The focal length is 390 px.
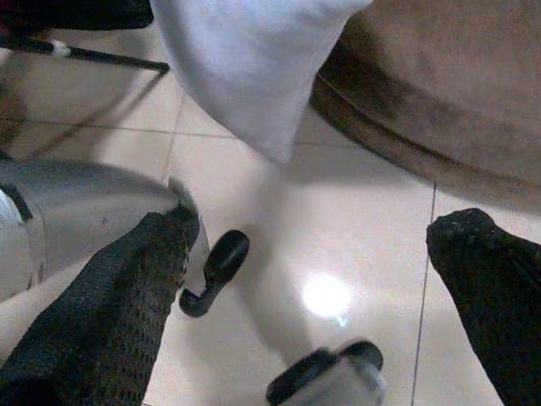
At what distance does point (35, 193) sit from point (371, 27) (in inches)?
13.74

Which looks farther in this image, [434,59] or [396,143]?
[396,143]

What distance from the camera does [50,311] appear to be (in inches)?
2.55

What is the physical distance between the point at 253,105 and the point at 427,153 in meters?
0.32

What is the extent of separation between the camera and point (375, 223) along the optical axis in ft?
2.32

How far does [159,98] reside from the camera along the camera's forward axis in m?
0.93

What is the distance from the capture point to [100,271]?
7.2 cm

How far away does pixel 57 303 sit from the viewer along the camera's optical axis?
66mm

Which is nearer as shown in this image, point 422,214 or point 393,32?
point 393,32

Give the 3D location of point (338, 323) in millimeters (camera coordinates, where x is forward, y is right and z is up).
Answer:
(680, 122, -214)

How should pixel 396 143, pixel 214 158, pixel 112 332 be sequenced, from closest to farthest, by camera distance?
pixel 112 332 → pixel 396 143 → pixel 214 158

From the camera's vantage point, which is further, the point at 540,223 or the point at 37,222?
the point at 540,223

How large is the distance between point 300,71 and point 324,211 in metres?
0.44

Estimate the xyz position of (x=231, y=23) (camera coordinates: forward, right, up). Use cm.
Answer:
(29.4, -2.9, 13.7)

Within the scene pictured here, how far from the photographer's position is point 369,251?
2.295ft

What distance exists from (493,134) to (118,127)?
81.7 centimetres

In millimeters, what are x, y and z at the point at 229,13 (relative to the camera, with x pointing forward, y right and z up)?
(288, -30, 141)

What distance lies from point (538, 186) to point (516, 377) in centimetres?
56.0

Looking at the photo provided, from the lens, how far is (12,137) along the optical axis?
1029mm

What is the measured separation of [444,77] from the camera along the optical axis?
1.250 ft

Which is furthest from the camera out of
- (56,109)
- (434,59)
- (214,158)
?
(56,109)

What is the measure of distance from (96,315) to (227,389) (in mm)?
717

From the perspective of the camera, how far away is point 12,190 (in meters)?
0.26
